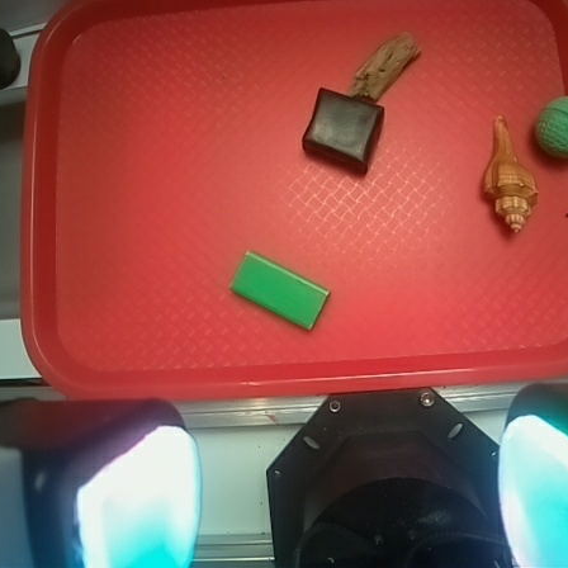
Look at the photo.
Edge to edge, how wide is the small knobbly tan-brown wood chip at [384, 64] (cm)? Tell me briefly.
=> Maybe 2.4 cm.
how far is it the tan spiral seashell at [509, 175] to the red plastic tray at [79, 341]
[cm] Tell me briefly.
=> About 31.7 cm.
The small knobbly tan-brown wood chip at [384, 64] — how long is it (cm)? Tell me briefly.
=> Estimated 5.6 cm.
